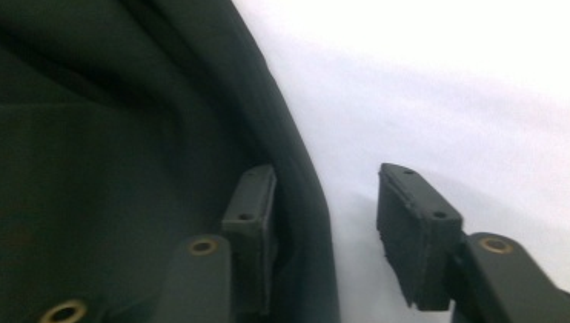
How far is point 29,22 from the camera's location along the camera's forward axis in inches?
6.40

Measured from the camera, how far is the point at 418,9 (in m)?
0.16

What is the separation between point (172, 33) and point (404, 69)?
0.344ft

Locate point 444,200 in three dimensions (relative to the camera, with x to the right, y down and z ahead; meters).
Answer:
(0.038, 0.009, 0.078)

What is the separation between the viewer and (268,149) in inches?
5.20

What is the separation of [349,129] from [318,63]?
36 mm

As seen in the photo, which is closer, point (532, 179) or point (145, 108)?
point (532, 179)

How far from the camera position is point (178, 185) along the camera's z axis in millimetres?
156

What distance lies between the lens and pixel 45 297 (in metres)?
0.13

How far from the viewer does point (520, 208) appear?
0.12 meters

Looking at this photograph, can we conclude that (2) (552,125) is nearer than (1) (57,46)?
Yes

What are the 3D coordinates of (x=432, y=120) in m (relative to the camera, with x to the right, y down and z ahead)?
(0.061, -0.017, 0.137)

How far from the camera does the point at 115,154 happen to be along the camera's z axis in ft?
0.53

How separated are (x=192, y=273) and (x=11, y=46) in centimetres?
17.8

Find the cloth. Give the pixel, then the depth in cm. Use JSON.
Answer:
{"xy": [128, 125], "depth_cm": 16.6}

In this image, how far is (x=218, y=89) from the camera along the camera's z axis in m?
0.15

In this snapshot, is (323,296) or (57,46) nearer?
(323,296)

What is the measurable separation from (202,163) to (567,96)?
0.521 ft
